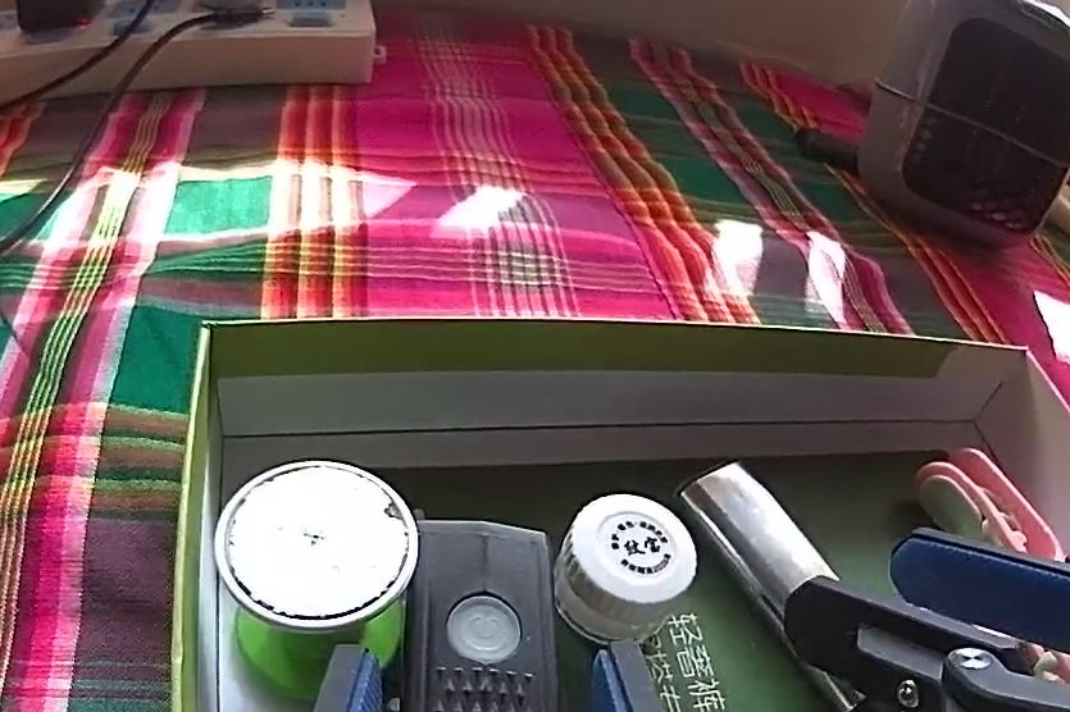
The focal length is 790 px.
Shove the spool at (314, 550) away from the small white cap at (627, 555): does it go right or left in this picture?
left
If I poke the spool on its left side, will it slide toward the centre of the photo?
yes
